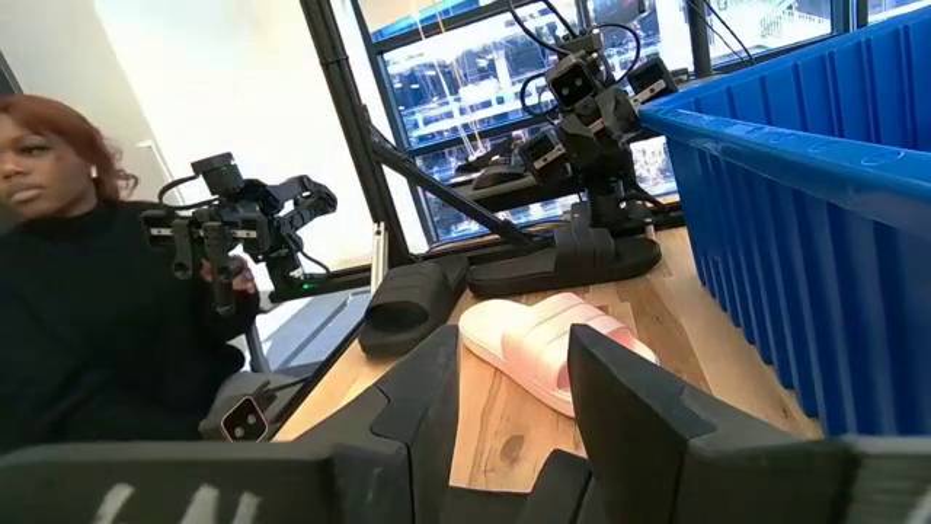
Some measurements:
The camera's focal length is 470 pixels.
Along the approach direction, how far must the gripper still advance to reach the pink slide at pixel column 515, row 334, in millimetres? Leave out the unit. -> 292
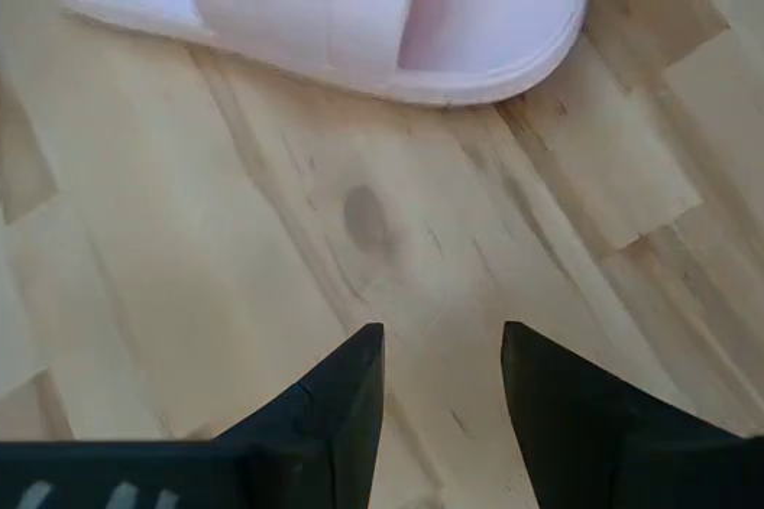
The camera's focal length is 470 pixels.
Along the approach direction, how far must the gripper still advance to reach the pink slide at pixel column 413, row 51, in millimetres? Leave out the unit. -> 125
